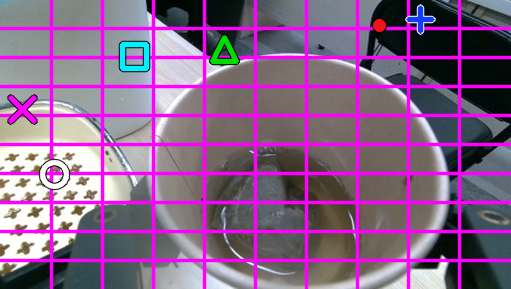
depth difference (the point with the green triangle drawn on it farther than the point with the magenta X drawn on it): 61.7 inches.
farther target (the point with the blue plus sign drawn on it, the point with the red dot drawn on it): The point with the red dot drawn on it.
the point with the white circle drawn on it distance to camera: 6.6 inches.
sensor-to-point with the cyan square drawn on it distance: 10.5 inches.
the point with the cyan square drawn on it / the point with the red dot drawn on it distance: 29.0 inches.
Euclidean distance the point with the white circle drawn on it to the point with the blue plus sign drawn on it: 30.4 inches.
